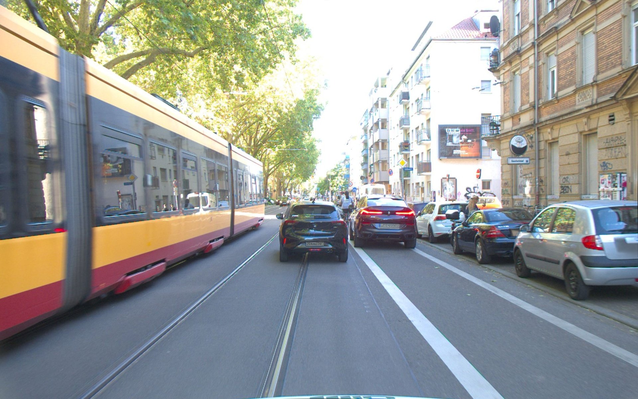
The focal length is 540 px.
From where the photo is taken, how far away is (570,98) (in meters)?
22.0

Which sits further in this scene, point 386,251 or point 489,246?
point 386,251

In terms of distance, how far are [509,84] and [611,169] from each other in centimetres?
1059

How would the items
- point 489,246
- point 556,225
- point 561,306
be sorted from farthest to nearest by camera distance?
point 489,246 > point 556,225 > point 561,306

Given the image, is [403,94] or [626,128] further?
[403,94]

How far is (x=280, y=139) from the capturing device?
79.9 metres

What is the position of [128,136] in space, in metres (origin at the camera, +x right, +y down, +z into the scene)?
(-2.91, -0.85, 7.97)

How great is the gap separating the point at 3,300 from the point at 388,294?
18.7 ft

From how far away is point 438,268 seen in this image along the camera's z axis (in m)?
12.4

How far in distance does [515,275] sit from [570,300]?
2.48 m

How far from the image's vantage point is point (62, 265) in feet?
19.3

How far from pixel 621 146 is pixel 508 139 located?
10209 millimetres

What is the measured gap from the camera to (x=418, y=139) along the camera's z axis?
50.0 metres

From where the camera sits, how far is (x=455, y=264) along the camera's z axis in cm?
1305

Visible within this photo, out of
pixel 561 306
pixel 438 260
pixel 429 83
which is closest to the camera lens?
pixel 561 306

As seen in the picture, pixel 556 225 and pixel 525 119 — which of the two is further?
pixel 525 119

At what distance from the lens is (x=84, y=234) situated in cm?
635

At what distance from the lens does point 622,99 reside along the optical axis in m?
17.7

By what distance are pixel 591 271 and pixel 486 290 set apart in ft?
6.13

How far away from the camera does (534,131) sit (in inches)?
991

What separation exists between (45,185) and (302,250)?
7497 mm

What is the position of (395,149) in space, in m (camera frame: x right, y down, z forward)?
(9.09, -5.63, 68.37)

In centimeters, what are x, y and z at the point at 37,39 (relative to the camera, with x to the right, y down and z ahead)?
(-296, -155, 553)
